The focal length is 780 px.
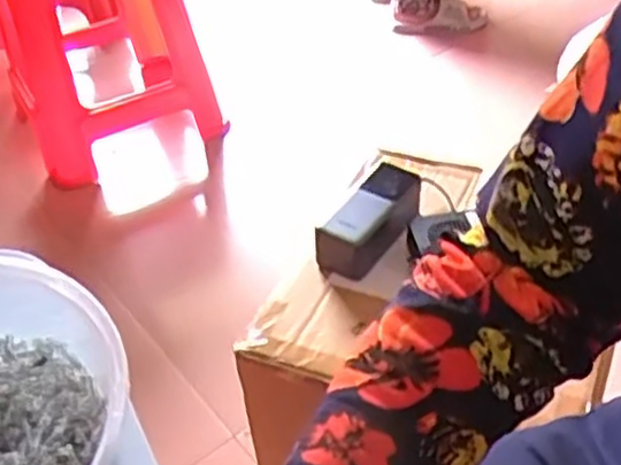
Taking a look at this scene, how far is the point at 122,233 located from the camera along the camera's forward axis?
1531mm

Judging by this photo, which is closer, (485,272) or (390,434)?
(390,434)

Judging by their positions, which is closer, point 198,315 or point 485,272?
point 485,272

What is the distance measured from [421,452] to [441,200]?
1.810 feet

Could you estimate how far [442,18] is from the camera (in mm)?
2040

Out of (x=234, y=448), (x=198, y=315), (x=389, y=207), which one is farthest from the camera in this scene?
(x=198, y=315)

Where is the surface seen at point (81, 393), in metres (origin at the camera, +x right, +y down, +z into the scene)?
(-0.102, 0.072, 0.359)

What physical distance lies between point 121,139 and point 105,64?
64.7cm

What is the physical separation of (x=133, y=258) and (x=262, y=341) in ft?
3.056

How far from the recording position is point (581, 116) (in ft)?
1.035

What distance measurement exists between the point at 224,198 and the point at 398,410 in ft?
4.982

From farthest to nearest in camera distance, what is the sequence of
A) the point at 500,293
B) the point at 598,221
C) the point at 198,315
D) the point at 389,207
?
the point at 198,315 → the point at 389,207 → the point at 500,293 → the point at 598,221

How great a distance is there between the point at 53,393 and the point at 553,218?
9.11 inches

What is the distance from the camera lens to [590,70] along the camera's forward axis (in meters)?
0.311

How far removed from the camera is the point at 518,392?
0.343m

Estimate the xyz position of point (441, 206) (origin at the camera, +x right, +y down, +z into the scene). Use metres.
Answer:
(0.143, -0.029, 0.845)

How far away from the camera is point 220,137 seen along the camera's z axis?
179.6cm

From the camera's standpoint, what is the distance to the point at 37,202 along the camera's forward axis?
174.1cm

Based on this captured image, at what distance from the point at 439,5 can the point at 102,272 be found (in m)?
1.110

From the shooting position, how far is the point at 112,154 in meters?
1.682

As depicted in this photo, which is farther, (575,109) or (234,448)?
(234,448)

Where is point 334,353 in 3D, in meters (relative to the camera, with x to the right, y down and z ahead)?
(0.022, 0.108, 0.699)

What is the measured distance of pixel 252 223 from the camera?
1908mm
